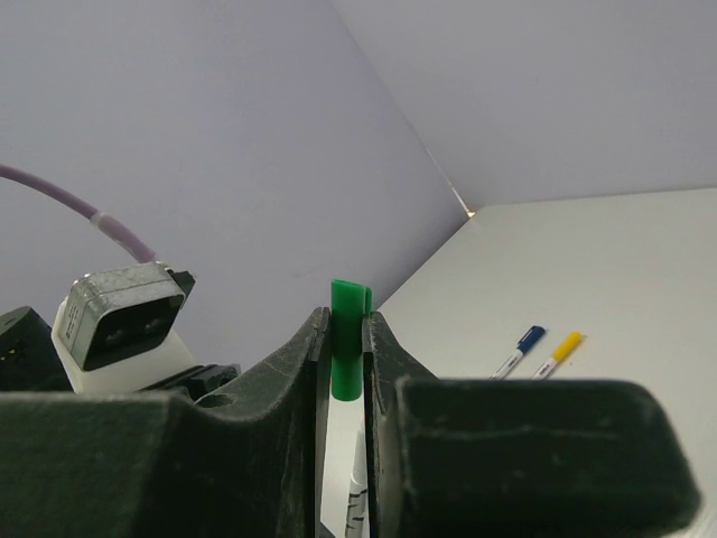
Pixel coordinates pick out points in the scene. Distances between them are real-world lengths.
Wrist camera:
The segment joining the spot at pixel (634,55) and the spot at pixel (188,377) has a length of 590 millimetres.
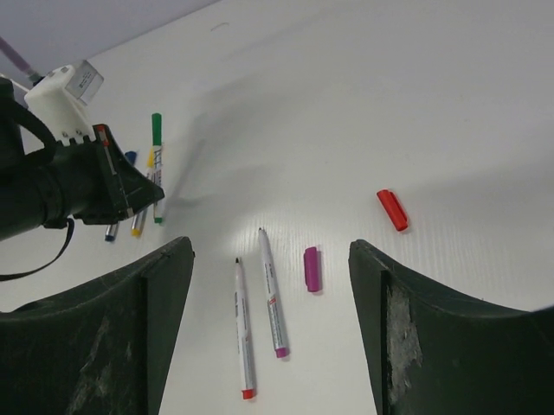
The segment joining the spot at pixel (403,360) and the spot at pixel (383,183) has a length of 265 millimetres.
